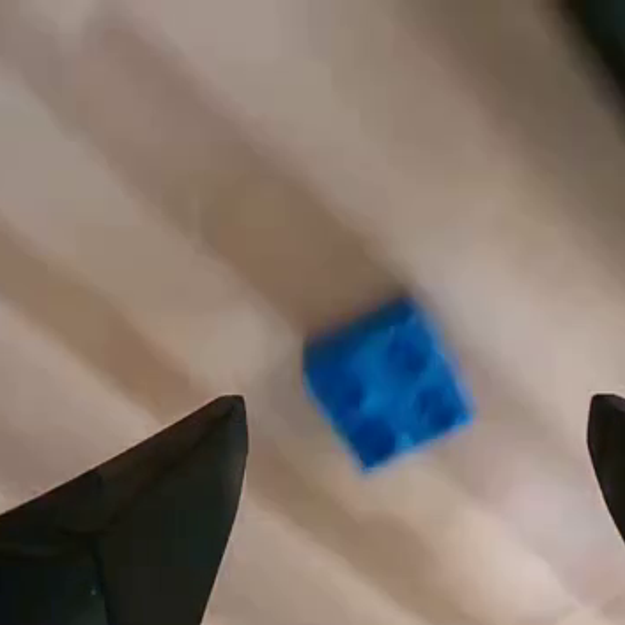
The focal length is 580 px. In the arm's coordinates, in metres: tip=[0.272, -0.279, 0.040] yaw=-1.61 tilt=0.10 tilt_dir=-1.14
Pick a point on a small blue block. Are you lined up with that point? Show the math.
Small blue block: at (381, 379)
Where the gripper would land: (406, 366)
Error right in the image ≈ -0.006 m
Error up in the image ≈ -0.004 m
Image right, in the arm's axes = (cos(yaw), sin(yaw)) = (cos(-1.61), sin(-1.61)) = (-0.039, -0.999)
Image up, in the arm's axes = (-sin(yaw), cos(yaw)) = (0.999, -0.039)
Move = error right × image right + error up × image up = -0.006 × (-0.039, -0.999) + (-0.004) × (0.999, -0.039) = (-0.004, 0.006) m
New position = tip + move = (0.272, -0.279) + (-0.004, 0.006) = (0.268, -0.273) m
Length of the move = √((-0.004)² + 0.006²) = 0.007 m
Lined up (within 0.02 m)? 0.007 < 0.02, so yes
